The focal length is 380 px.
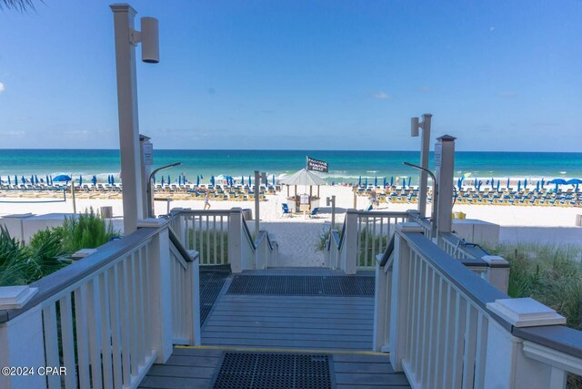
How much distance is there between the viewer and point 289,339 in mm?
3342

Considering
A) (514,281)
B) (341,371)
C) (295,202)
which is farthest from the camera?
(295,202)

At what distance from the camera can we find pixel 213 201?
18.9m

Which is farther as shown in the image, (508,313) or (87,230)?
(87,230)

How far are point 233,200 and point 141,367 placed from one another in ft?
56.5

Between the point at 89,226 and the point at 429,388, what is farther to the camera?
the point at 89,226

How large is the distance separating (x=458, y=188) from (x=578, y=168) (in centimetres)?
3073

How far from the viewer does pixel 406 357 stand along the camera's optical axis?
7.73 ft

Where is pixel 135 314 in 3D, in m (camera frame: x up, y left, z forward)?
(-0.66, 0.85, 2.11)

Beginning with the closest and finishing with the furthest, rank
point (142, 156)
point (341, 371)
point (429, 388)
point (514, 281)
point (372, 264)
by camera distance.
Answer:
point (429, 388) → point (341, 371) → point (142, 156) → point (514, 281) → point (372, 264)

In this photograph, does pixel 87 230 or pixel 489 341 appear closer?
pixel 489 341

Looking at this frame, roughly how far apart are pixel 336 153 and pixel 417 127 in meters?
56.1

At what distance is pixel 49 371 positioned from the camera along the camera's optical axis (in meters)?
1.29

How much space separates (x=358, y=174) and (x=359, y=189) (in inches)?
638

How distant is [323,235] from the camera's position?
9.93 metres

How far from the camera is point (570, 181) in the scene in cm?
2038

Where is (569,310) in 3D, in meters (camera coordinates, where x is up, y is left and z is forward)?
(-1.05, -2.53, 3.49)

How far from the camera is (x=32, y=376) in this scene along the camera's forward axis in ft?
3.78

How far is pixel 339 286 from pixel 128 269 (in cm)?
328

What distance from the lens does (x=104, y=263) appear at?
1.65 m

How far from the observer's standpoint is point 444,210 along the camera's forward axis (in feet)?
12.5

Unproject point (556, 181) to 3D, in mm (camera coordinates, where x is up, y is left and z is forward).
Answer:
(658, -13711, 19891)

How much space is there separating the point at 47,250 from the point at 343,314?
2749 mm
